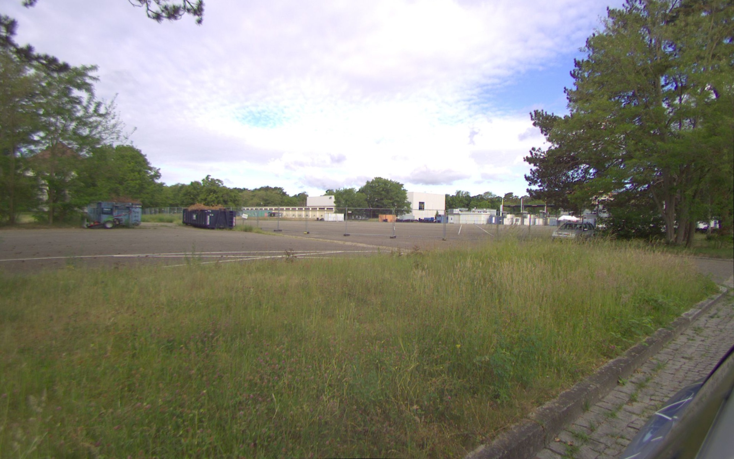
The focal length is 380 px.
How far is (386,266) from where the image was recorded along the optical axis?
7.89m

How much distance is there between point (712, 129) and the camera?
18194mm

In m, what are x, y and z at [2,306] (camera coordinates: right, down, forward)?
(-3.89, 0.85, 4.11)

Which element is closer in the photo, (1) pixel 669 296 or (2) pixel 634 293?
(2) pixel 634 293

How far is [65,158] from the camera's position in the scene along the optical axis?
2151 cm

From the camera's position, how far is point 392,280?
6.59 metres

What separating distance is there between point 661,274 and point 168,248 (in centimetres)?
1284

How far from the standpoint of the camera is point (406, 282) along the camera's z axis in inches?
262

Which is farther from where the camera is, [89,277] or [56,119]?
[56,119]

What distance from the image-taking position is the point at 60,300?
453 centimetres

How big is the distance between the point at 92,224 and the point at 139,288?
77.3 feet

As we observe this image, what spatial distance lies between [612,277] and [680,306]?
164 centimetres

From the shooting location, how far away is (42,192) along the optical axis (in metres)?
24.9

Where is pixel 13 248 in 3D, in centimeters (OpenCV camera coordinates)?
(-981, 64, 1069)

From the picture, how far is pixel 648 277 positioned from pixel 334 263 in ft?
17.6

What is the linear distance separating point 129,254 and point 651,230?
26187 mm

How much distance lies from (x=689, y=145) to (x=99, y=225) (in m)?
32.4

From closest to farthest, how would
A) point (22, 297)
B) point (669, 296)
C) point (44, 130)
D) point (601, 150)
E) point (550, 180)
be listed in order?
point (22, 297) < point (669, 296) < point (44, 130) < point (601, 150) < point (550, 180)

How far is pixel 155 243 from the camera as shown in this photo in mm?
13817

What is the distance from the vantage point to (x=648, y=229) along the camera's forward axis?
21981 mm

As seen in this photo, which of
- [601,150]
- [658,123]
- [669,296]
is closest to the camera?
[669,296]

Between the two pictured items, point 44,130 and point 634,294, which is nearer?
point 634,294

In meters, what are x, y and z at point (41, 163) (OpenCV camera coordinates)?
(-18.27, -3.39, 21.59)
